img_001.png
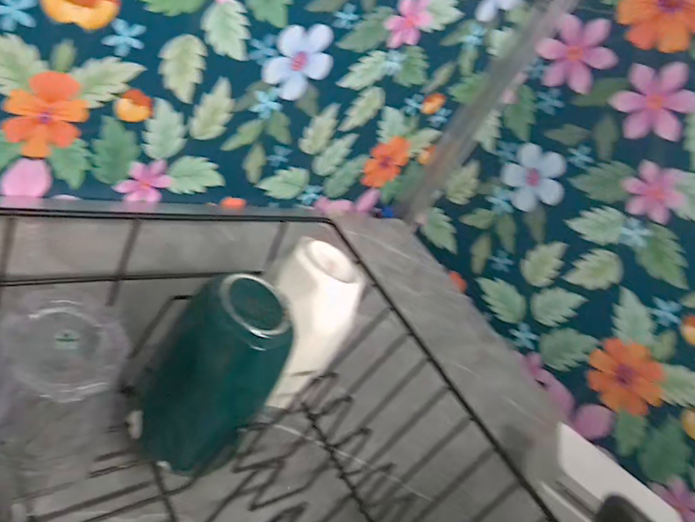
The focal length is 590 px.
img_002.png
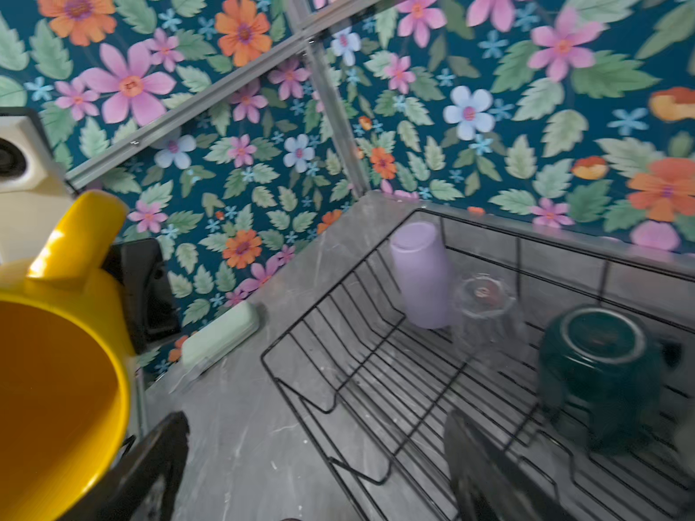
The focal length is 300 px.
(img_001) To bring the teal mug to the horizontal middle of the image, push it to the right.
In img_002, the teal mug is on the right.
